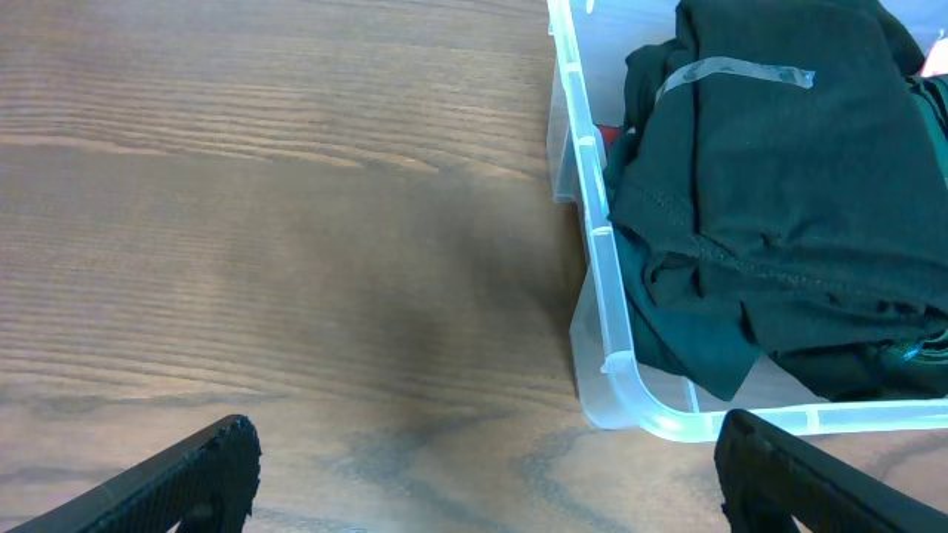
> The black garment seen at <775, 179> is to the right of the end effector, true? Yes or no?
yes
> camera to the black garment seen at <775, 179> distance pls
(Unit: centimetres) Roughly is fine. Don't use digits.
twenty centimetres
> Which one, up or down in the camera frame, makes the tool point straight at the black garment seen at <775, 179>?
up
